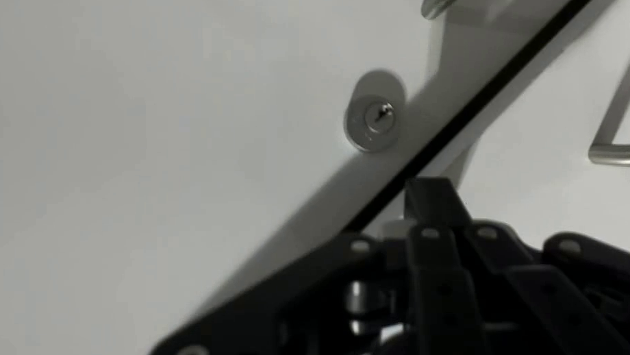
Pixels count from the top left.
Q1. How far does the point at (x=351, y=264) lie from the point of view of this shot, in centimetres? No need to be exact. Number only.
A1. 11

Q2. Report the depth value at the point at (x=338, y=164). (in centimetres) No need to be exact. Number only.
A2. 20

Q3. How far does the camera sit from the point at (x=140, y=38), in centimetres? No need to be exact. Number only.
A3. 19

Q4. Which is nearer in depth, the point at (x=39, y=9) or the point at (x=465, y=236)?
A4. point at (x=465, y=236)

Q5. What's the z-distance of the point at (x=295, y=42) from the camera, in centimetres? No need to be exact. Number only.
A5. 20

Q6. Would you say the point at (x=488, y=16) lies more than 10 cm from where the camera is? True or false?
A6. true

